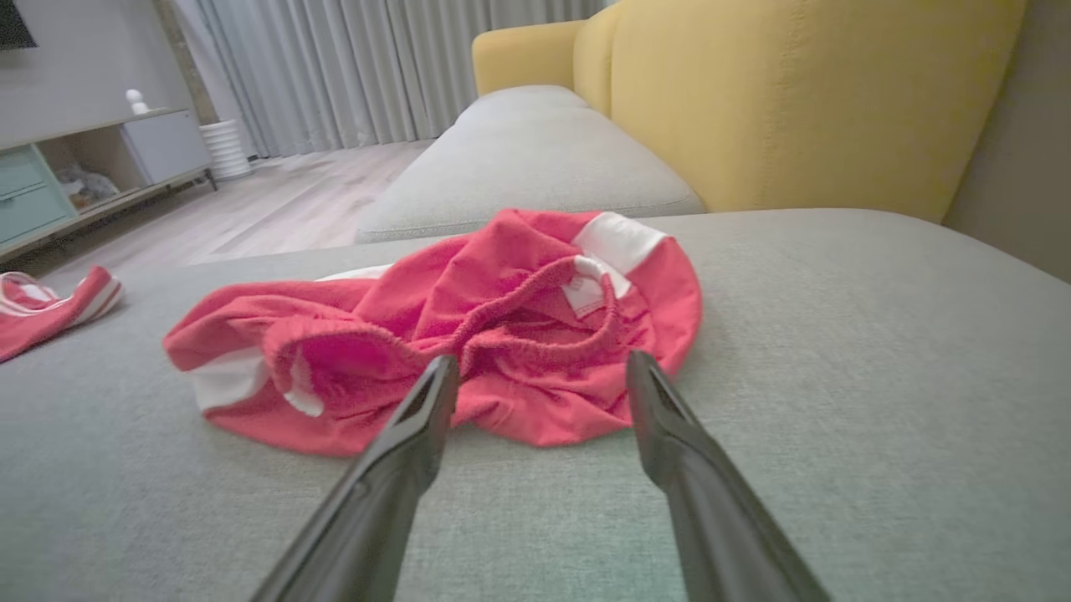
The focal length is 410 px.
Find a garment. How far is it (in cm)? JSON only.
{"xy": [552, 291], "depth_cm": 23.8}
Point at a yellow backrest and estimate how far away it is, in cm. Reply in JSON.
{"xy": [808, 103], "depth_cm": 48.5}
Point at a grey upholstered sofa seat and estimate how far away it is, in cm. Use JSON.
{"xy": [533, 153], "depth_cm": 77.6}
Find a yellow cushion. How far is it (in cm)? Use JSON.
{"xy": [604, 23], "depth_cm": 149.0}
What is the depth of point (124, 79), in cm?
232.1
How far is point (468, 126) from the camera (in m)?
1.236
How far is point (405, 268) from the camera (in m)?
0.243
